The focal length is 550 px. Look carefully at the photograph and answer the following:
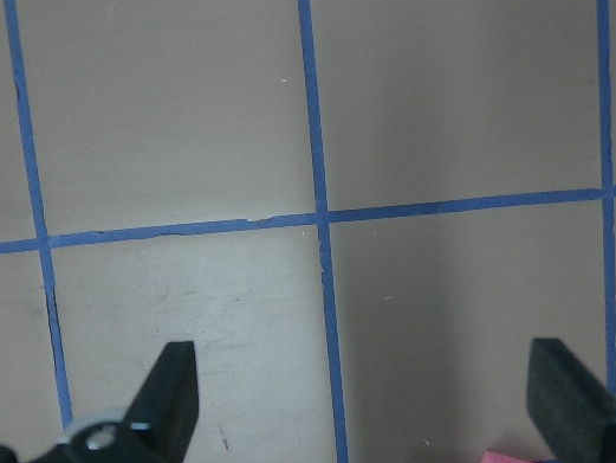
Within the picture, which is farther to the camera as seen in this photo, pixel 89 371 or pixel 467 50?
pixel 89 371

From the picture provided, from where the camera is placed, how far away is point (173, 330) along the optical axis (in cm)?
48.3

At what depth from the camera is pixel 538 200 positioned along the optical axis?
457 mm

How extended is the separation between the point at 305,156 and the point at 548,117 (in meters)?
0.20

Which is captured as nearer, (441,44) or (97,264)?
(441,44)

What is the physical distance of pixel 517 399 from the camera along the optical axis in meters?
0.48

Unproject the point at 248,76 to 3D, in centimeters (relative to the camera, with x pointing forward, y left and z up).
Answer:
(45.0, 4.8, 12.7)

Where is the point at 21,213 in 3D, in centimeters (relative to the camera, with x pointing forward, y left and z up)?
(47.2, 24.1, 1.5)

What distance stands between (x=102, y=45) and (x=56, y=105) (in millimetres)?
63

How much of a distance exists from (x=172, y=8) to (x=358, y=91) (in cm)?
16.5

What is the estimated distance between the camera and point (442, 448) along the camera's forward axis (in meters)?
0.49

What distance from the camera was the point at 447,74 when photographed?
1.460ft

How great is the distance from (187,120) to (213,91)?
3.2 centimetres

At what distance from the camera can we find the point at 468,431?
0.49m

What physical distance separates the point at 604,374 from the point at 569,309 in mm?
67

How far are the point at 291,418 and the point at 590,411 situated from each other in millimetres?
408

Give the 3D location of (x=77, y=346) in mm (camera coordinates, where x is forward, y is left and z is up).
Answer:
(487, 200, -99)

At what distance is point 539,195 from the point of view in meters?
0.46

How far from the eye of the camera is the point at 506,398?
1.580 feet

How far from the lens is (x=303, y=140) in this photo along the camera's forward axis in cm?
45.6
